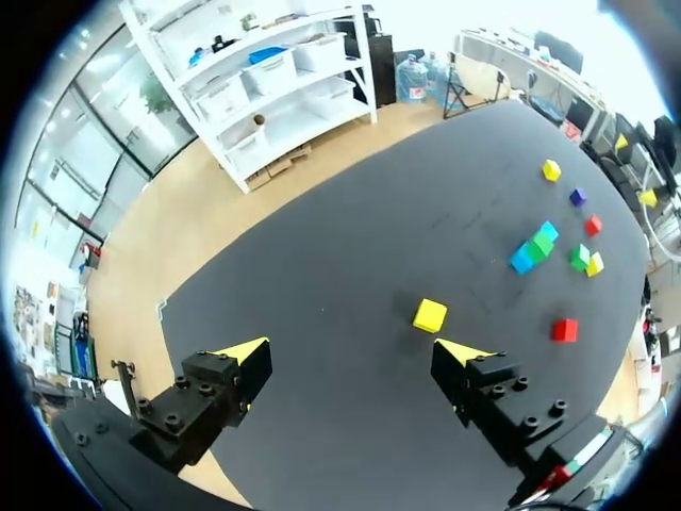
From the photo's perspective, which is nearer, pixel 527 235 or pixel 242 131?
pixel 527 235

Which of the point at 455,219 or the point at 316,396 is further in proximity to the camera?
the point at 455,219

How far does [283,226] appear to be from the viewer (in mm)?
354

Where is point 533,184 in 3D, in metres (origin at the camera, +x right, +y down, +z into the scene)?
(0.367, -0.151, 0.318)

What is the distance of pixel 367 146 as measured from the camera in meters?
1.44

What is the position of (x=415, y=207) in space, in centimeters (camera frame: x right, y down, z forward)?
(10.1, -8.3, 33.3)

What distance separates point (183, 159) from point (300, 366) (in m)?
2.87

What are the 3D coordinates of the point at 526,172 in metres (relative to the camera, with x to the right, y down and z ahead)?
(0.363, -0.180, 0.331)

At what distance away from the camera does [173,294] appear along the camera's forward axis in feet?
1.11

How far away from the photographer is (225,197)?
1467mm

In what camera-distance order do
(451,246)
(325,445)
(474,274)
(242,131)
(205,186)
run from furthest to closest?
(205,186) → (242,131) → (451,246) → (474,274) → (325,445)

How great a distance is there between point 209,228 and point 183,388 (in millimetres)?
1661

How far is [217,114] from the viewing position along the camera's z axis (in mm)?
872

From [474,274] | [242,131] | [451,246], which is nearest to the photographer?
[474,274]

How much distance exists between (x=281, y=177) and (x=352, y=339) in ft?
4.71

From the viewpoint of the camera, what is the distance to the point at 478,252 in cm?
28.9

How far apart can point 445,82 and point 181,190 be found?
8.407 ft

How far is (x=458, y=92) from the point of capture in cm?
124.9

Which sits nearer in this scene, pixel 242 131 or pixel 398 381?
pixel 398 381

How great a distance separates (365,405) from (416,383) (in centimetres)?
6.8

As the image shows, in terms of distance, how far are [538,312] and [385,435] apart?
274 mm

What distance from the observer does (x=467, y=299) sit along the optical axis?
0.27 m

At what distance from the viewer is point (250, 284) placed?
1.056ft
